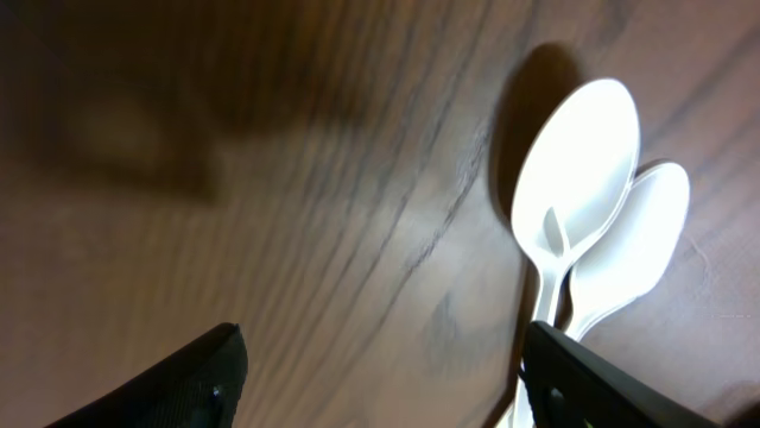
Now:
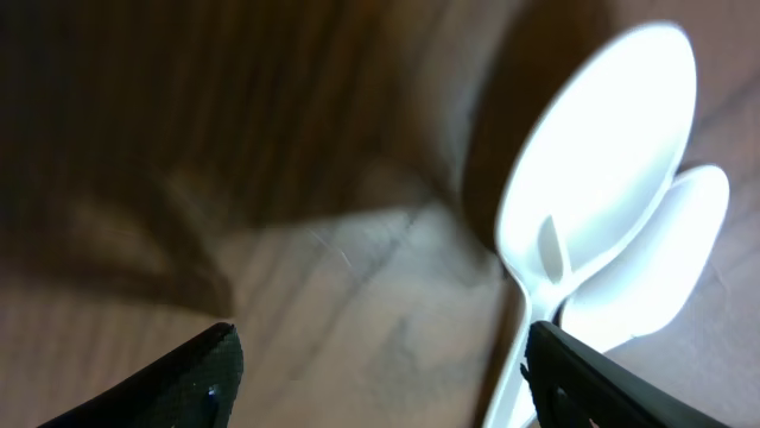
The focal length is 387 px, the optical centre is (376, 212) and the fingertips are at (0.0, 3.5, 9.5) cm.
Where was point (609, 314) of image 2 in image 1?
[608, 278]
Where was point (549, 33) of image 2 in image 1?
[536, 85]
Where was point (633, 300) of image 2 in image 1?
[623, 268]
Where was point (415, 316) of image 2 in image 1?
[456, 288]
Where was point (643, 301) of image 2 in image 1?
[631, 269]
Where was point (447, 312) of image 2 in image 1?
[480, 284]
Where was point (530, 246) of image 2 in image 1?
[538, 231]
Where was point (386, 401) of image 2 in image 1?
[436, 368]
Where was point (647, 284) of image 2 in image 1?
[633, 255]
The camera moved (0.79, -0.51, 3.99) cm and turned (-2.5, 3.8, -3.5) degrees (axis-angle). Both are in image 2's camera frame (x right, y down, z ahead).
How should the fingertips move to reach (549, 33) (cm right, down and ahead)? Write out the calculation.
Match in image 1: (536, 85)
Lens distortion: small
With the camera's turn undone = (536, 85) rotated by (2.5, -3.8, 3.5) degrees = (517, 79)
Shift in y = 79 - 33 = 46 px
Pixels from centre = 79 - 212 = -133 px
Depth = (focal length * move down - pixels from centre * move ahead) / shift = (387 * (-0.51) - (-133) * 3.99) / 46 = (-197.37 - (-530.67)) / 46 = 333.3 / 46 = 7.2 cm
Right of the camera = (x - centre x) * depth / focal length = (549 - 376) * 7.2 / 387 = 3.2 cm
Down from the camera = (y - centre y) * depth / focal length = (33 - 212) * 7.2 / 387 = -3.3 cm
Offset = (right, down, depth) - fingertips = (3.2, -3.3, 7.2) - (0.0, 3.5, 9.5) = (3.2, -6.8, -2.3) cm
Is that point where the fingertips would close? no
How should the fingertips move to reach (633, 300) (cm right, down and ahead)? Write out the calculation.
Match in image 1: (623, 268)
Lens distortion: small
With the camera's turn undone = (623, 268) rotated by (2.5, -3.8, 3.5) degrees = (584, 263)
Shift in x = 584 - 633 = -49 px
Pixels from centre = 584 - 376 = 208 px
Depth = (focal length * move right - pixels from centre * move ahead) / shift = (387 * 0.79 - 208 * 3.99) / (-49) = (305.73 - 829.92) / (-49) = -524.19 / (-49) = 10.7 cm
Right of the camera = (x - centre x) * depth / focal length = (633 - 376) * 10.7 / 387 = 7.1 cm
Down from the camera = (y - centre y) * depth / focal length = (300 - 212) * 10.7 / 387 = 2.4 cm
Offset = (right, down, depth) - fingertips = (7.1, 2.4, 10.7) - (0.0, 3.5, 9.5) = (7.1, -1.1, 1.2) cm
Is that point where the fingertips would close? no
